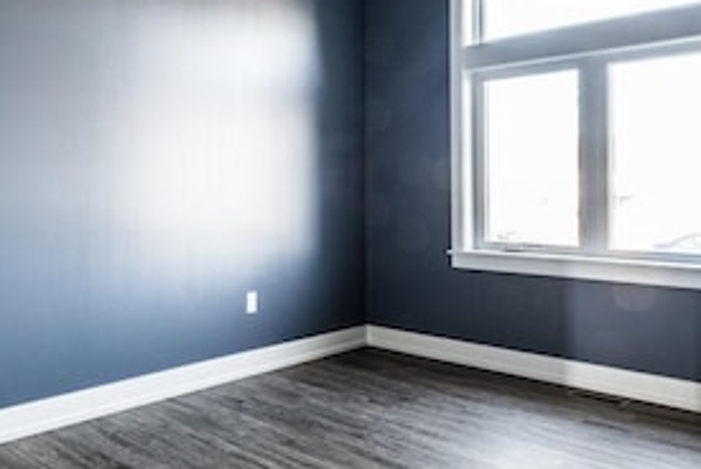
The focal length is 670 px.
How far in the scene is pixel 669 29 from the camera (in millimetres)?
3598

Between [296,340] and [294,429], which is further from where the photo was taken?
[296,340]

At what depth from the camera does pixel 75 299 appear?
3098 mm

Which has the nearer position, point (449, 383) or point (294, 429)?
point (294, 429)

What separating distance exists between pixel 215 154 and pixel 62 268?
112 centimetres

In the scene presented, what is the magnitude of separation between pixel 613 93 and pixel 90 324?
3.01 metres

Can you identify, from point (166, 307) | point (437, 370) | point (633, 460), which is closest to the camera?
point (633, 460)

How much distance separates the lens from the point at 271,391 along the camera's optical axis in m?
3.70

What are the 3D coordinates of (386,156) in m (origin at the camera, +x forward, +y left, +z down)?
(4.72, -0.22, -0.55)

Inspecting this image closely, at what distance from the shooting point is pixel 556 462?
9.57ft

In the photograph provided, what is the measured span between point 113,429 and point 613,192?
2.86 meters

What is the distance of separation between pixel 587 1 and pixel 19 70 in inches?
121

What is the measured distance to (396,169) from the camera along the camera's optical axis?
4.67 meters

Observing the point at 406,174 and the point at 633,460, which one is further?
the point at 406,174

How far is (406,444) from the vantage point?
3040 mm

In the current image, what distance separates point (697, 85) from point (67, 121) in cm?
313

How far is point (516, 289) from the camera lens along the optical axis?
165 inches

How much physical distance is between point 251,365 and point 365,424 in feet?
3.28

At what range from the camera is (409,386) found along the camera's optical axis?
154 inches

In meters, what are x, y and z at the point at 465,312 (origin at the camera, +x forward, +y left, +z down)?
(4.39, -0.68, 0.47)

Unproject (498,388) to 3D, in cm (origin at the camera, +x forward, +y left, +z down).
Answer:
(390, -77, 83)

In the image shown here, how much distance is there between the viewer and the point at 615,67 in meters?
3.82

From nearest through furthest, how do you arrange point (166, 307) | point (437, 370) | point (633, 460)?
1. point (633, 460)
2. point (166, 307)
3. point (437, 370)
